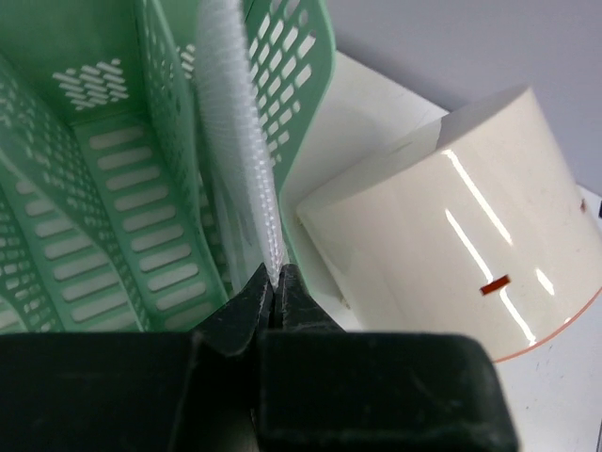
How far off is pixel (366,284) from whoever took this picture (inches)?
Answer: About 12.4 in from the camera.
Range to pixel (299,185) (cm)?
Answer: Its depth is about 47.5 cm.
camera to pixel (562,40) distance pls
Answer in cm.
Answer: 37.9 cm.
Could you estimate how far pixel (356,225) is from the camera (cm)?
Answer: Roughly 29.2 cm.
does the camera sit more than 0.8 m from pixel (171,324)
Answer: nope
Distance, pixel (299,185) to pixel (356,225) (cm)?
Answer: About 19.6 cm apart.
